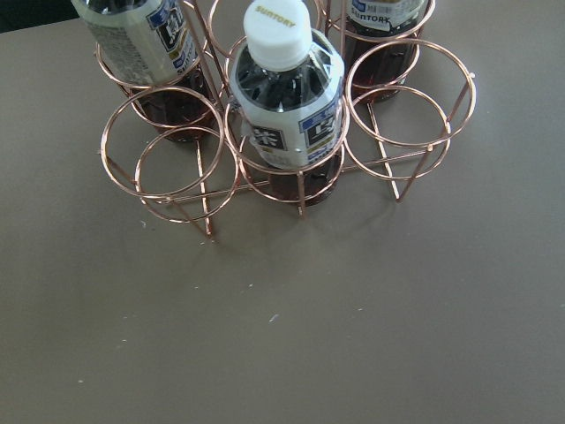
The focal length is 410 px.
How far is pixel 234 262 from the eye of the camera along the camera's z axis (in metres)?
0.374

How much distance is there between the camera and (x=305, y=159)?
0.264m

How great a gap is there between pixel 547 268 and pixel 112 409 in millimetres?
389

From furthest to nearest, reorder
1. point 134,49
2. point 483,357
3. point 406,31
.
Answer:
point 483,357, point 406,31, point 134,49

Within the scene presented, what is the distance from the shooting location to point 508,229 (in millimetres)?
364

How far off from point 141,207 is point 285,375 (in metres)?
0.206

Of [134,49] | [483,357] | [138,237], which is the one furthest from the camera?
[138,237]

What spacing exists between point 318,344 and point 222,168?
188mm

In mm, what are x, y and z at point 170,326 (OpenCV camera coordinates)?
(-99, 98, 361)

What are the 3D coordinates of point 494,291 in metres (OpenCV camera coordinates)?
(0.181, 0.066, 0.350)

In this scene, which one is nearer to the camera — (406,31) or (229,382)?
(406,31)

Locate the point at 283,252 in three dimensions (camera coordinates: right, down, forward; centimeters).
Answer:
(0.1, 3.4, 37.4)

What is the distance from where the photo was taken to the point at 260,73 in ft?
0.682

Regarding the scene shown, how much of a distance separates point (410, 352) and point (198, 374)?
17.9 centimetres

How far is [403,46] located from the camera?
1.103 feet

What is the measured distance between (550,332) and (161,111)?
1.221 ft

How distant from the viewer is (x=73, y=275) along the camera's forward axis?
1.253 feet

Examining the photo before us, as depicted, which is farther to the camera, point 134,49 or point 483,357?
point 483,357

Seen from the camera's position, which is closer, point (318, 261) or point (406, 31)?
point (406, 31)

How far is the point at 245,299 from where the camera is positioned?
36.3cm

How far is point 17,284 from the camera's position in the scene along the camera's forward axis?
38.3cm

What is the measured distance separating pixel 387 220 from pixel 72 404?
316 mm

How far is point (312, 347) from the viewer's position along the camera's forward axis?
34.7 centimetres
